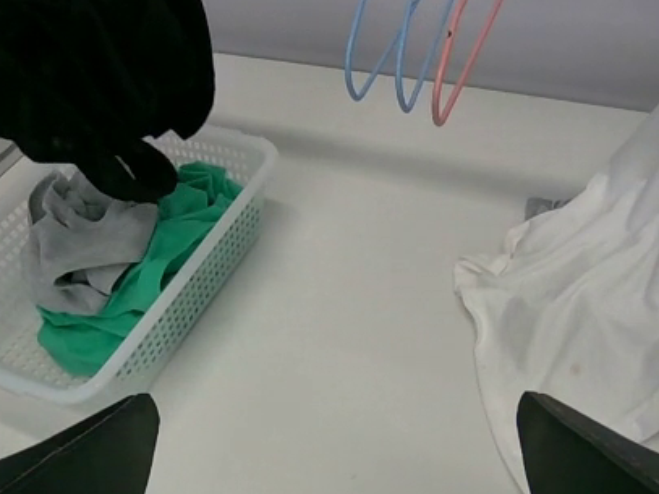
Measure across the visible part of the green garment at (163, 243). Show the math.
True span ≈ 25.7 cm
Endpoints: (52, 356), (228, 178)
Apparent span = √((228 - 52)² + (356 - 178)²) = 250 px
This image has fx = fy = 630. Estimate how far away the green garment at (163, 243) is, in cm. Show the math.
Distance from the camera = focal length · true span / apparent span = 630 · 25.7 / 250 = 64.8 cm
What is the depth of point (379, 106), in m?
0.861
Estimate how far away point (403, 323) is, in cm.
62.9
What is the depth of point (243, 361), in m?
0.626
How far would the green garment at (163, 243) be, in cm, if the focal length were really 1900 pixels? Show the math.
Distance from the camera = focal length · true span / apparent span = 1900 · 25.7 / 250 = 195.3 cm
